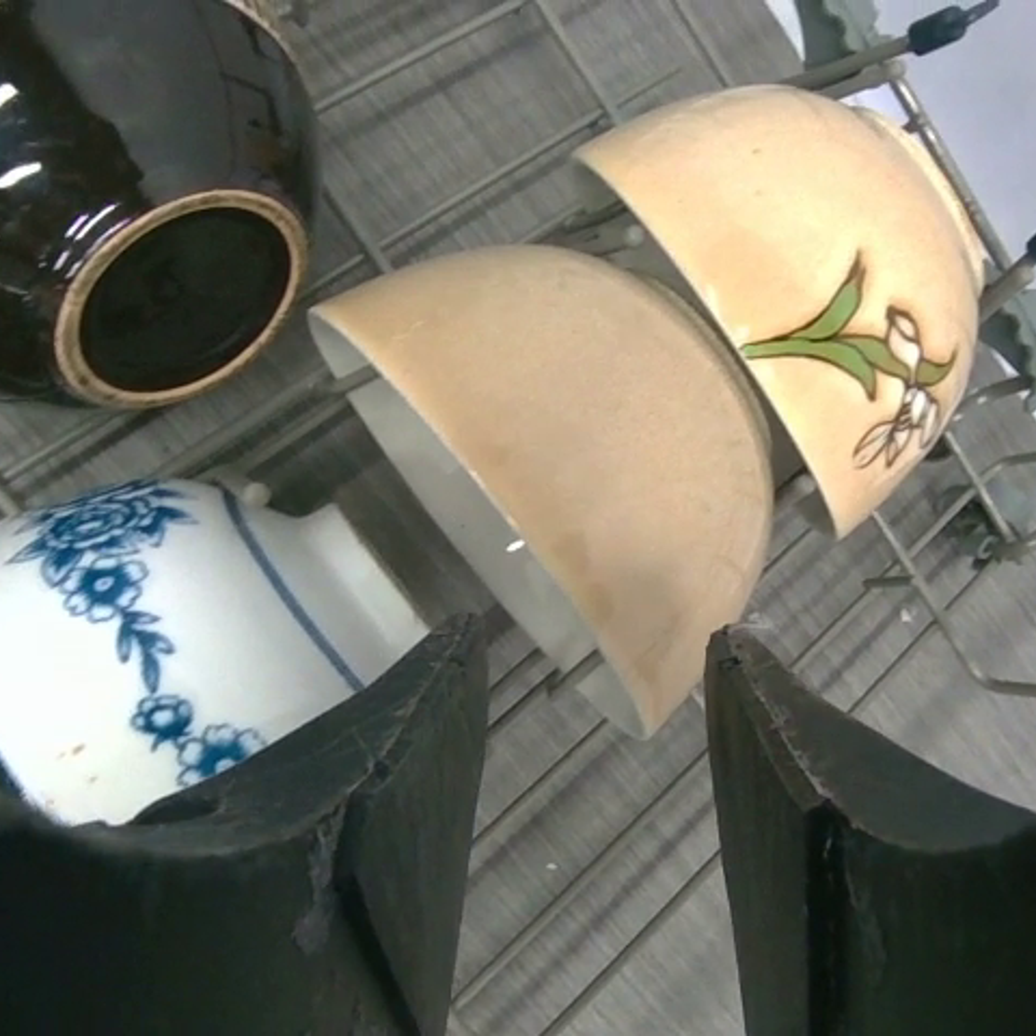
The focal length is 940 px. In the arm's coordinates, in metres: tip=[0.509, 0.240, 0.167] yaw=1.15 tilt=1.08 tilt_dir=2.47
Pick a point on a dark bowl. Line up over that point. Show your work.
Dark bowl: pixel (16, 171)
Going straight down, the gripper lands at: (398, 659)
Offset right in the image ≈ -0.089 m
Offset up in the image ≈ 0.075 m
Image right, in the arm's axes = (cos(yaw), sin(yaw)) = (cos(1.15), sin(1.15)) = (0.408, 0.913)
Image up, in the arm's axes = (-sin(yaw), cos(yaw)) = (-0.913, 0.408)
Move = offset right × image right + offset up × image up = -0.089 × (0.408, 0.913) + 0.075 × (-0.913, 0.408) = (-0.105, -0.051) m
Target = tip + move = (0.509, 0.240) + (-0.105, -0.051) = (0.404, 0.189) m
Length of the move = √((-0.105)² + (-0.051)²) = 0.117 m
Lined up already (within 0.02 m)? 0.117 ≥ 0.02, so no
